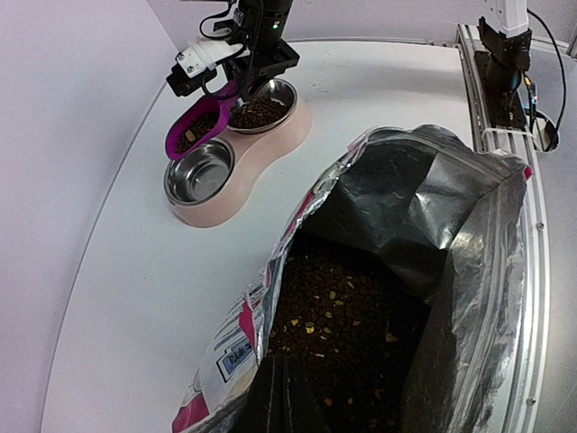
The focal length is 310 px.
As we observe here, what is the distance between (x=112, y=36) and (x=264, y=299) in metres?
0.74

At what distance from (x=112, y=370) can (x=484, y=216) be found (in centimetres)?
57.1

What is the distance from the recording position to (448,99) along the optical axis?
0.47 meters

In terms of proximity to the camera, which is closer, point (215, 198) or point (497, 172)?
point (497, 172)

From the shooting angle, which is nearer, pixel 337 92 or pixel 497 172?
pixel 497 172

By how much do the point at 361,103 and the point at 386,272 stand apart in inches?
13.96

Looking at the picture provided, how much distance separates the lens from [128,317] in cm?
46.7

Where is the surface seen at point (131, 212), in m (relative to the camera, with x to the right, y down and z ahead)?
(-0.299, 0.002, 0.565)

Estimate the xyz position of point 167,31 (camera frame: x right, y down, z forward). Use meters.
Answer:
(-0.318, -0.507, 0.720)

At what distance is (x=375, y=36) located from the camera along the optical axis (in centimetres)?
60.9

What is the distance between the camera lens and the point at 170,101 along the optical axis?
0.68m

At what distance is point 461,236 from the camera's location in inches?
6.74

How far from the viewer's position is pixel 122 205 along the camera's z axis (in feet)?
1.91

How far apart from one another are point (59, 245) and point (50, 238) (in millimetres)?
26

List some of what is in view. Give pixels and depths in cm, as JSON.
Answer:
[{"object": "empty bowl", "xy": [200, 171], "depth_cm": 53.1}]

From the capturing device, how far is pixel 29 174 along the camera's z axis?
0.44 meters

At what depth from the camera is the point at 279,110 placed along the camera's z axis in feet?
1.71

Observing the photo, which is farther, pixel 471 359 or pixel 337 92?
pixel 337 92
